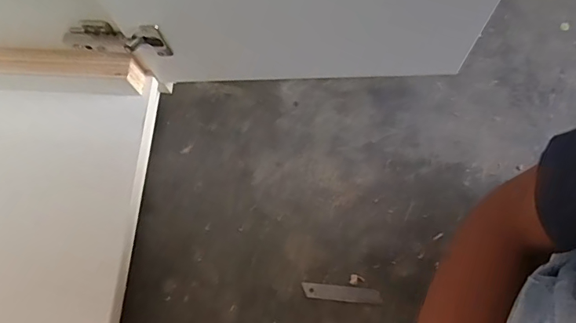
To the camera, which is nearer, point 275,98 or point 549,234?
point 549,234

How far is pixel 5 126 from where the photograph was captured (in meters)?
0.605

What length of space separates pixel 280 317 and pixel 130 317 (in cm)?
19.3

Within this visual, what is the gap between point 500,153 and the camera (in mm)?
621

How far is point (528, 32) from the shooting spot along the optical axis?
66.9 centimetres

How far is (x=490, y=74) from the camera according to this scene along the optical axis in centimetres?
66.0

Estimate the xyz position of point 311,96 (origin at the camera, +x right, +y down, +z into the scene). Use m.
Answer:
(0.036, -0.097, 0.672)

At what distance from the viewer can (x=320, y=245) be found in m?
0.610

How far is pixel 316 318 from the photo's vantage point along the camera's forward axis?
0.584 m

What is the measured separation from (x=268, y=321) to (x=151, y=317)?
152 mm

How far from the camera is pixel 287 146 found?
65.6 cm

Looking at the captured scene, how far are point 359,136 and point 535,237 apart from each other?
0.338 m

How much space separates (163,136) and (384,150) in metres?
0.319

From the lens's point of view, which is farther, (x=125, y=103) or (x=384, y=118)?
(x=384, y=118)

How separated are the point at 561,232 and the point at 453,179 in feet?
1.039

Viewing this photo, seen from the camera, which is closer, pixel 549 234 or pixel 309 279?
pixel 549 234

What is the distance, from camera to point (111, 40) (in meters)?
0.520

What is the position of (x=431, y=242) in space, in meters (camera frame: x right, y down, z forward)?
(0.189, 0.107, 0.596)

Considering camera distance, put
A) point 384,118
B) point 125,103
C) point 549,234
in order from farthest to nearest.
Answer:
point 384,118
point 125,103
point 549,234

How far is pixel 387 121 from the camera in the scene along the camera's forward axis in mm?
655

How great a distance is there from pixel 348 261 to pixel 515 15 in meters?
0.453

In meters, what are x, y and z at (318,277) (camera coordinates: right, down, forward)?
(0.041, 0.152, 0.598)

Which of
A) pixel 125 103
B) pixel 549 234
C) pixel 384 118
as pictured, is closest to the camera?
pixel 549 234
